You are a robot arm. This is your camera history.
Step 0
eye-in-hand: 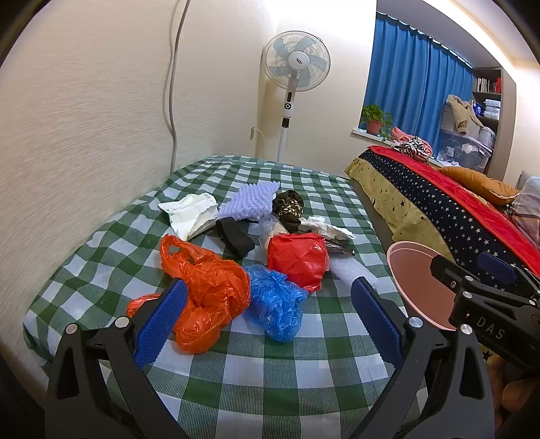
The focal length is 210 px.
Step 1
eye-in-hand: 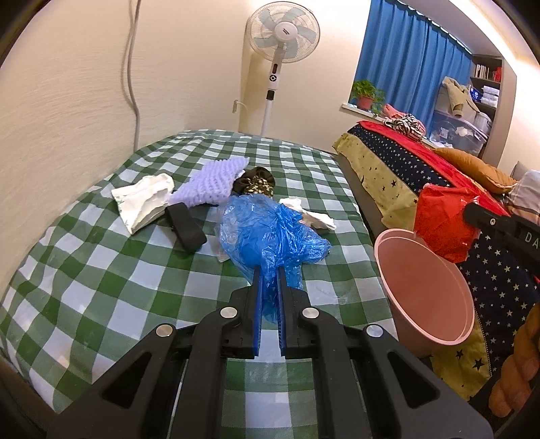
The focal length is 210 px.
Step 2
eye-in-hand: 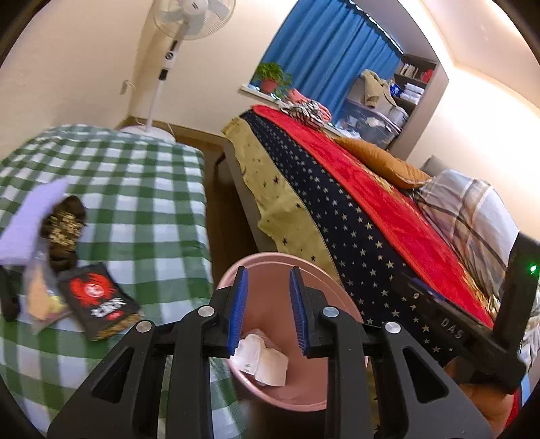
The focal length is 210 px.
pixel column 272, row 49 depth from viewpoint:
156.3 cm.
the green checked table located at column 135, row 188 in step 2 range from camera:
28.0 cm.
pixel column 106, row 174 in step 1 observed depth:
29.8 cm.
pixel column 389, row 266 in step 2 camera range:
28.7 cm.
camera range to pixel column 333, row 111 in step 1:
140.1 cm.
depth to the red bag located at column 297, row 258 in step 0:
24.0 cm.
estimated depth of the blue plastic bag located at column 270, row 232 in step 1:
12.8 cm.
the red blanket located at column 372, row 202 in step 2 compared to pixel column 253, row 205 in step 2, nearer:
The red blanket located at column 372, row 202 in step 2.
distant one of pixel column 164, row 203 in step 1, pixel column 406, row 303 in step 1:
Pixel column 406, row 303 in step 1.
